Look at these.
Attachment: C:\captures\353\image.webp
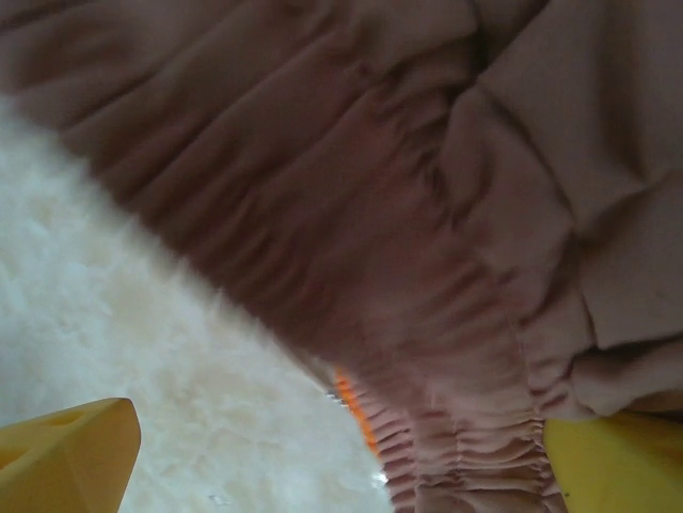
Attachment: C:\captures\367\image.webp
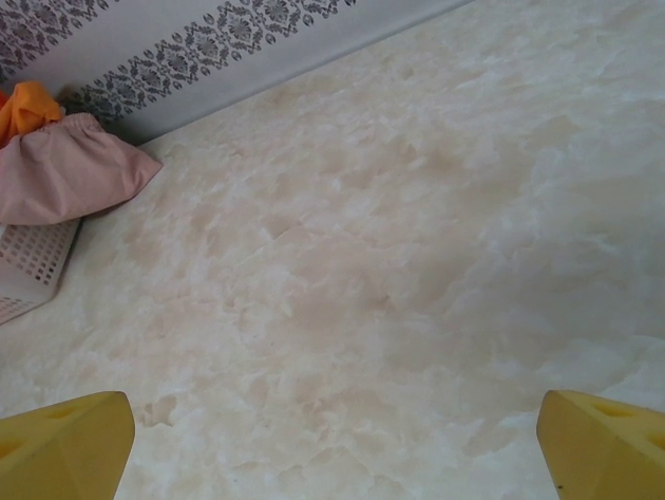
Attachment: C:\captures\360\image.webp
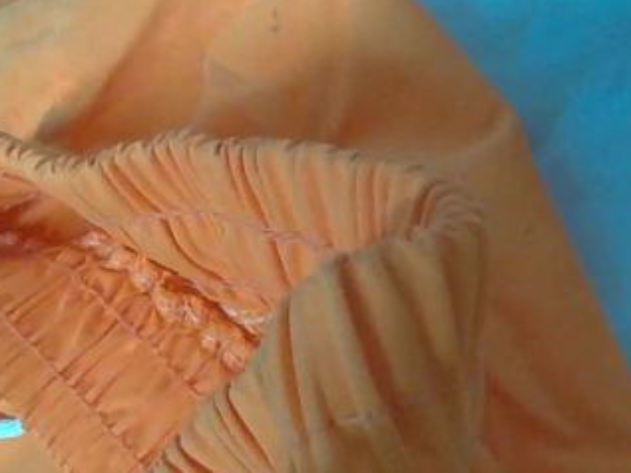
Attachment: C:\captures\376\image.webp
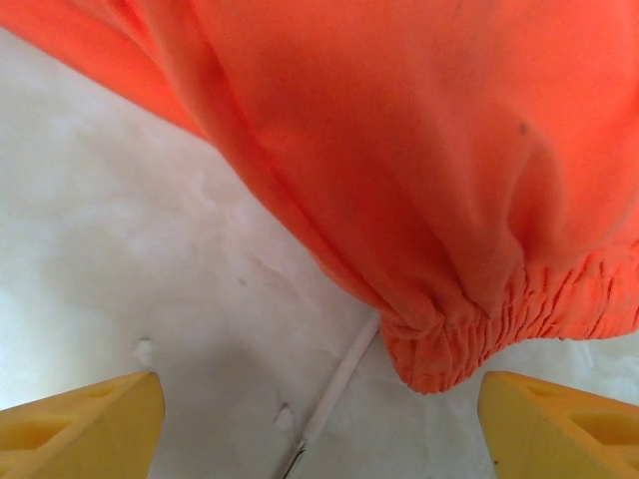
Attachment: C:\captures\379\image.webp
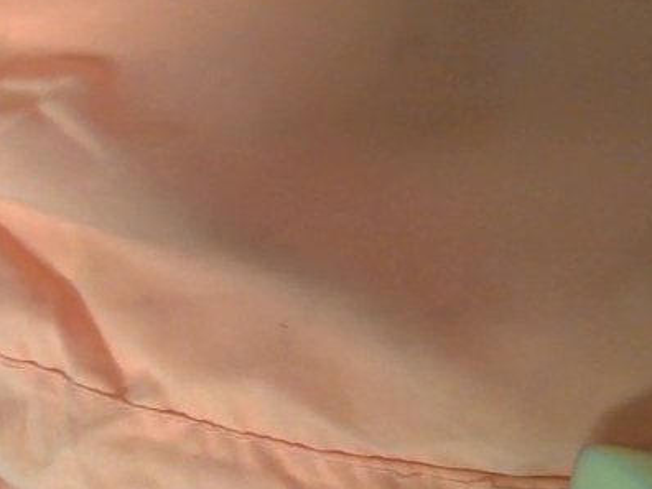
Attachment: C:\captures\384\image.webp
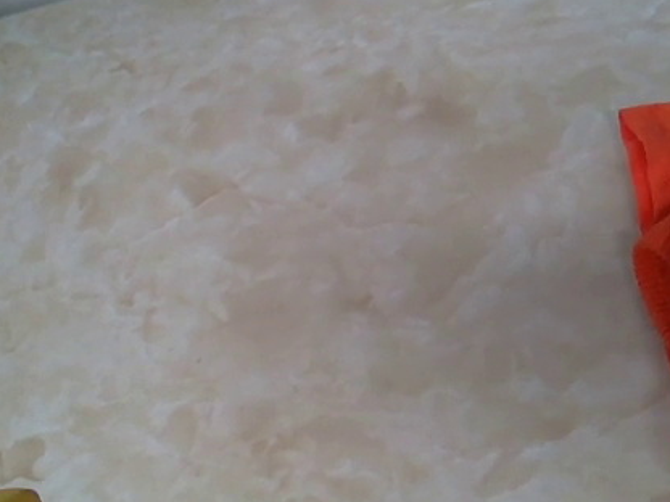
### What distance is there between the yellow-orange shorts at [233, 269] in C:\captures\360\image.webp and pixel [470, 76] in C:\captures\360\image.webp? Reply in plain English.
It comes to 6 cm.

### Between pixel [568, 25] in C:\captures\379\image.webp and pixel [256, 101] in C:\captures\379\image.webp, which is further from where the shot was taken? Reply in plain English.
The farther one is pixel [256, 101] in C:\captures\379\image.webp.

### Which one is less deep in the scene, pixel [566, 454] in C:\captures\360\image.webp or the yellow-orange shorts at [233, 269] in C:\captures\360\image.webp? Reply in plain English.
It's pixel [566, 454] in C:\captures\360\image.webp.

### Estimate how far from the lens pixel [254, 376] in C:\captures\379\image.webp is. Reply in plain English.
It's about 13 cm away.

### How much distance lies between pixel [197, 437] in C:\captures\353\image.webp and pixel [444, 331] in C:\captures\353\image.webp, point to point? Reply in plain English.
roughly 23 cm

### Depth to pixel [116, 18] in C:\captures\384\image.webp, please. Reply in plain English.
I'd estimate 56 cm.

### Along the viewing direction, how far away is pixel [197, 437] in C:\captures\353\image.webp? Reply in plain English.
It's 26 cm away.

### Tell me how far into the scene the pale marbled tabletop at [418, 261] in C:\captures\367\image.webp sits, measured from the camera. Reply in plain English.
It's about 31 cm away.

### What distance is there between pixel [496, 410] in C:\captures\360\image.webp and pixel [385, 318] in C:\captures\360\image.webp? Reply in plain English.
Roughly 6 cm.

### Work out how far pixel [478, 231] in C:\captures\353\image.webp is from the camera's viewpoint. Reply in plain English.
9 cm or so.

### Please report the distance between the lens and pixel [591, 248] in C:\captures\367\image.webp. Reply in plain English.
Its depth is about 25 cm.

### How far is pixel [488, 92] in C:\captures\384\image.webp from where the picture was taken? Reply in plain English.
Maybe 38 cm.

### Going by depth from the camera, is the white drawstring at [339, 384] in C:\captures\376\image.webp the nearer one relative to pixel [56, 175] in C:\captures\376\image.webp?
nope

